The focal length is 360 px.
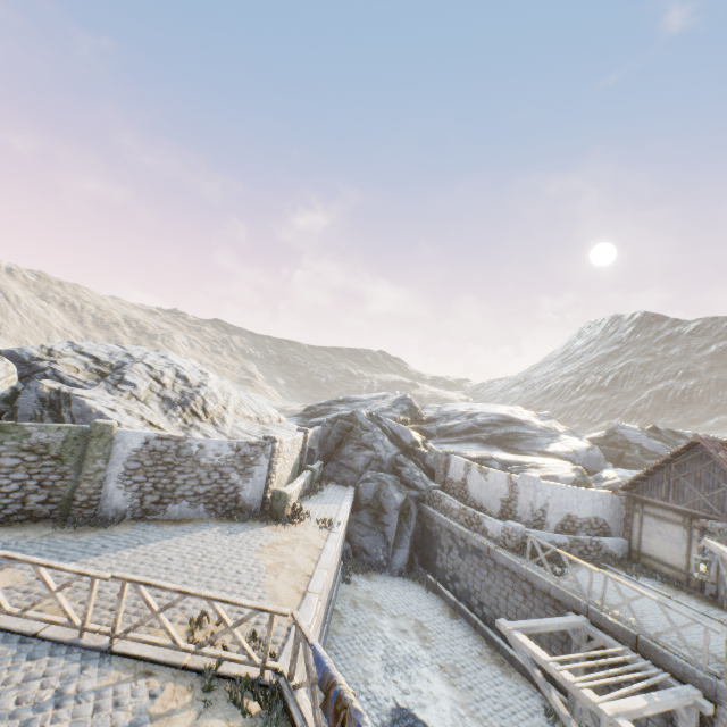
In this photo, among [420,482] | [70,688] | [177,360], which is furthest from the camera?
[177,360]

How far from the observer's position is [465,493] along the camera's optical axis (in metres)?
19.7

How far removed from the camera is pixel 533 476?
1606 cm

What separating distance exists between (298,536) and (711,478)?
15.8 metres

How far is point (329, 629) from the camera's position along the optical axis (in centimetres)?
1356

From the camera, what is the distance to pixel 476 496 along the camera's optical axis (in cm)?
1881

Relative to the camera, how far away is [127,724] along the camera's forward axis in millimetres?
5363

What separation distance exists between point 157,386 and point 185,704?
1777 centimetres

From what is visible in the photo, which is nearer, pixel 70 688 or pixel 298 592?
pixel 70 688

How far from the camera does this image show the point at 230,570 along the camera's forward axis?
33.4ft

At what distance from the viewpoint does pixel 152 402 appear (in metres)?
19.1

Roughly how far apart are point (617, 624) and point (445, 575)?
8251 mm

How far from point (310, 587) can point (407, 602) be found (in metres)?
8.85

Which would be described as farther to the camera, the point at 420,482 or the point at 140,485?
the point at 420,482

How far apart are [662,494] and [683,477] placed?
1095 millimetres

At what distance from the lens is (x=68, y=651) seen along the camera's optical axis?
6.52 meters

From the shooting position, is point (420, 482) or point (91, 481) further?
point (420, 482)

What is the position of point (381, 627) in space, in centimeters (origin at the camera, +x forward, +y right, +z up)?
(1420, 69, -1032)

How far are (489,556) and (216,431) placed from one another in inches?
582

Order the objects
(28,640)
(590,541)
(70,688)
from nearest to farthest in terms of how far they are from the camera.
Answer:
(70,688) < (28,640) < (590,541)

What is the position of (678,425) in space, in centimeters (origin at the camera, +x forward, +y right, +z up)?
(7794, 6759, -1327)

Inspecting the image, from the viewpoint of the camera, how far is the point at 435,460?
24.0 m

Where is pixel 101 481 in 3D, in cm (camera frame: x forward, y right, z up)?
(1202, -866, -389)
